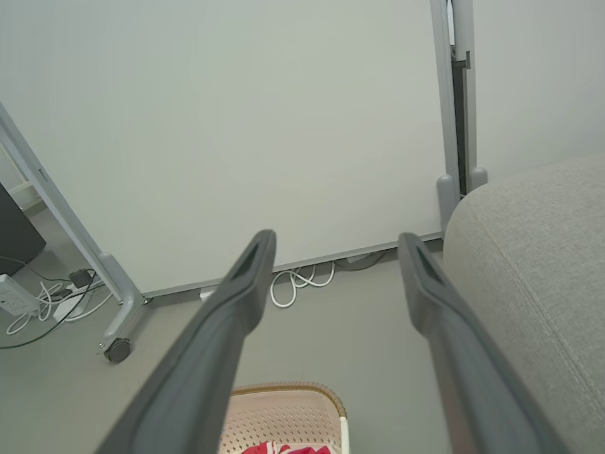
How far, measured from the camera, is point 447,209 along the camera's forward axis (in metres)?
0.754

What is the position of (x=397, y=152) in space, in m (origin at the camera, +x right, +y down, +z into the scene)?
(0.221, -0.174, 0.696)

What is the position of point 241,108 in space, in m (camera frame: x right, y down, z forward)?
(-0.132, -0.258, 0.684)

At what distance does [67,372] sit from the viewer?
91.2 cm

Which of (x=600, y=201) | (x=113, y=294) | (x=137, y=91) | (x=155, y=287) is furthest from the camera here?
(x=113, y=294)

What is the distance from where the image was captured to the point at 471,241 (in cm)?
37.5

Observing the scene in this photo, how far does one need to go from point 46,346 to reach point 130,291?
1.229 ft

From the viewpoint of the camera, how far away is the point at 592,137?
621 millimetres

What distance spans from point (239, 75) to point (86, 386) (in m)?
0.865

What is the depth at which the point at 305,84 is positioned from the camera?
0.645m

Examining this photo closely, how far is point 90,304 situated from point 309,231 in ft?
2.999

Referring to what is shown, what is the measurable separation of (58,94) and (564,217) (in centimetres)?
95.3

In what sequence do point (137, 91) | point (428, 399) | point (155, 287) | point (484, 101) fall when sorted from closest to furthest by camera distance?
point (428, 399)
point (484, 101)
point (137, 91)
point (155, 287)

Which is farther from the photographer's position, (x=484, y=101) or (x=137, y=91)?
(x=137, y=91)

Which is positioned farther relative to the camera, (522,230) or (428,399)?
(428,399)

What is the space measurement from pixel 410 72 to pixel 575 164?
0.361 meters

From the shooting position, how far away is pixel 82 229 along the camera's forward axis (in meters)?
0.899

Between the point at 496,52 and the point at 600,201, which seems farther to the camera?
the point at 496,52

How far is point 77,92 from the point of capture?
2.308 ft

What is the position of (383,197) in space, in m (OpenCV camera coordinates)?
(0.202, -0.074, 0.758)

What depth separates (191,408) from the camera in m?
0.059

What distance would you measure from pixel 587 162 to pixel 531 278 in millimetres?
254

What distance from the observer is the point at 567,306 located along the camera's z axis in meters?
0.226
